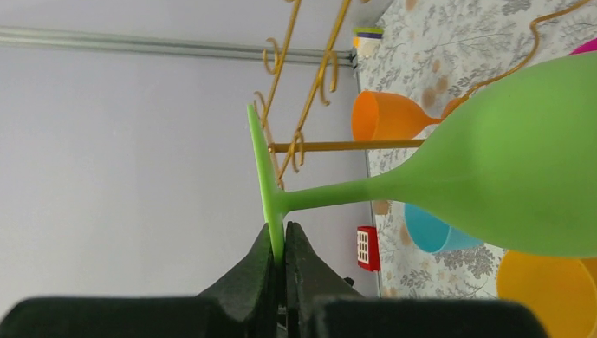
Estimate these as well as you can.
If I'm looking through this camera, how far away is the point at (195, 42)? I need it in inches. 36
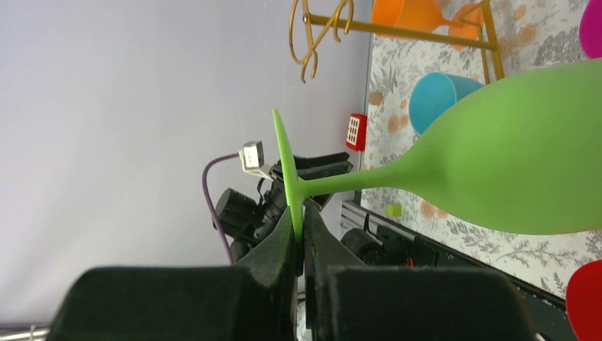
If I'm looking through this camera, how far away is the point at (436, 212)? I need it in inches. 23
